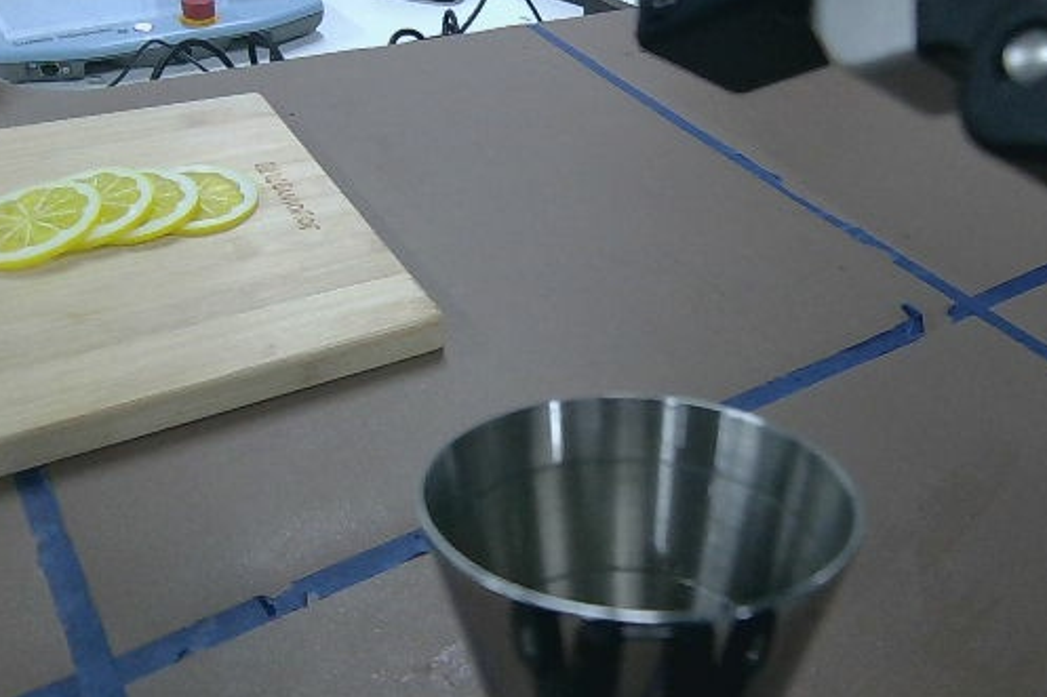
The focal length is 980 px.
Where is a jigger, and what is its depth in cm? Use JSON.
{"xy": [645, 554], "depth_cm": 13.9}
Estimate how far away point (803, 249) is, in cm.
49.6
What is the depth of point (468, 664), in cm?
28.8
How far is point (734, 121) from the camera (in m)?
0.621
